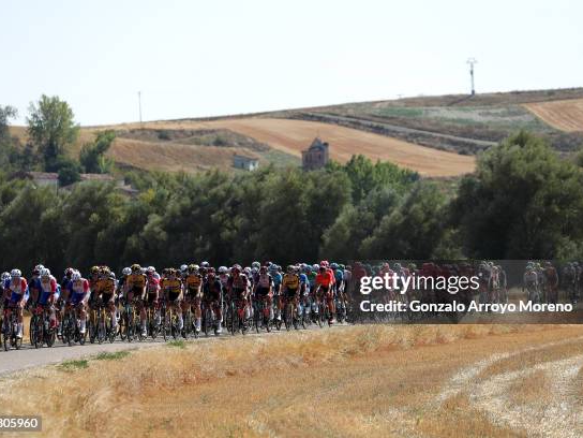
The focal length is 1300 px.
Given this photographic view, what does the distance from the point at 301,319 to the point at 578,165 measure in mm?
37506

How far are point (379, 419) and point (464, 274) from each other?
15.5 m

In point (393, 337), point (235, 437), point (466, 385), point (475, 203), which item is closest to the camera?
point (235, 437)

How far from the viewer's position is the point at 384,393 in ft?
79.3

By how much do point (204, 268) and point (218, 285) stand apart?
94 centimetres

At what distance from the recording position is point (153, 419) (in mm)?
20760

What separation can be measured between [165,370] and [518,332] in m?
15.3

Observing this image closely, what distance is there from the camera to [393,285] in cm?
3666

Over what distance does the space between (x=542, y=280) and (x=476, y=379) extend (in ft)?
37.4

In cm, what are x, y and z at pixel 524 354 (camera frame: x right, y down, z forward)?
(554, 322, 3097)

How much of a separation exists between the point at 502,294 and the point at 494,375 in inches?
370

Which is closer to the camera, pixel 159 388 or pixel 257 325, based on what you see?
pixel 159 388

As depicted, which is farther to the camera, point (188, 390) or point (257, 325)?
point (257, 325)

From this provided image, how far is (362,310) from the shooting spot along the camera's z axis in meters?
37.9

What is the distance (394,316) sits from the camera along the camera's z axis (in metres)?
36.3

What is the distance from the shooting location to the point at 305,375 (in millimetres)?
28141

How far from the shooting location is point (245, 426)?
1905cm

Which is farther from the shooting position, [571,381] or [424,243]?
[424,243]

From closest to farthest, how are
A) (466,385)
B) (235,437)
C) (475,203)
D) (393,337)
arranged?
(235,437)
(466,385)
(393,337)
(475,203)

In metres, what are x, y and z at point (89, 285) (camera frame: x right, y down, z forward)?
(-5.26, 1.72, 33.86)

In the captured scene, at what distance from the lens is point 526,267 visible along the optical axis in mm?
36860

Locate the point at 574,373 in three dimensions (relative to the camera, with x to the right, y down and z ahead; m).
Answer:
(5.94, 3.23, 27.31)

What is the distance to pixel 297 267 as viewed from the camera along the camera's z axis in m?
38.8
